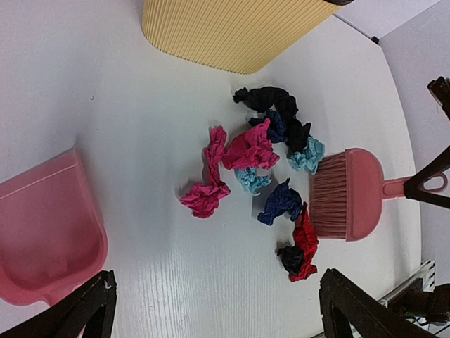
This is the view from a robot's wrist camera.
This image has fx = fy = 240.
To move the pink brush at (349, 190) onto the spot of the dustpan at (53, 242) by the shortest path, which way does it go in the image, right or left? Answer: left
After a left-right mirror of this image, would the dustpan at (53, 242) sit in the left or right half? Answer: right
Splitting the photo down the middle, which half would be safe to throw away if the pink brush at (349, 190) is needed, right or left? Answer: left
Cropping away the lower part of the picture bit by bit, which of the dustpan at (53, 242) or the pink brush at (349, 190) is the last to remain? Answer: the pink brush
